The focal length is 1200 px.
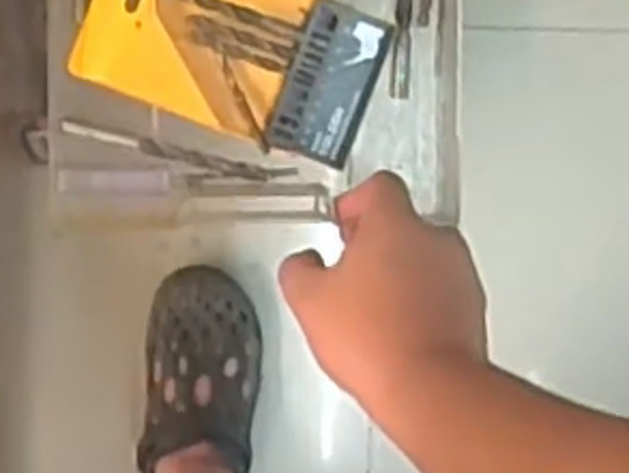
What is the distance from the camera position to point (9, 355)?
1288 millimetres

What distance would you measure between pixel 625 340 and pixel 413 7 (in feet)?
2.698

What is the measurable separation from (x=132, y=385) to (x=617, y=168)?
0.598m

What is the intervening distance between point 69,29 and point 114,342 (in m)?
0.653

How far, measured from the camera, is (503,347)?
4.715ft

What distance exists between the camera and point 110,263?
1.277 m

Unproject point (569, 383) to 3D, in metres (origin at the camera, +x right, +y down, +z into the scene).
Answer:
(0.291, 0.166, 1.431)

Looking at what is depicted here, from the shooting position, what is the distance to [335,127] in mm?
697

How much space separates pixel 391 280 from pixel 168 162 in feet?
0.552

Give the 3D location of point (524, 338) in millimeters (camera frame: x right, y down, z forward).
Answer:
(242, 116, 1434)

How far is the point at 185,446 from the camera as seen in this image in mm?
1199

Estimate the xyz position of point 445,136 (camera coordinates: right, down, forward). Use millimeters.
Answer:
(78, -60, 723)

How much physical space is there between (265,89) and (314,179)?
61 millimetres

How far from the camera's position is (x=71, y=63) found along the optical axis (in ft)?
2.237

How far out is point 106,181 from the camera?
2.262ft

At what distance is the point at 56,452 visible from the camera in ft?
4.287

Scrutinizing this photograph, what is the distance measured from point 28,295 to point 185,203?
636mm

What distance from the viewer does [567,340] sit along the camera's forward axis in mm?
1434
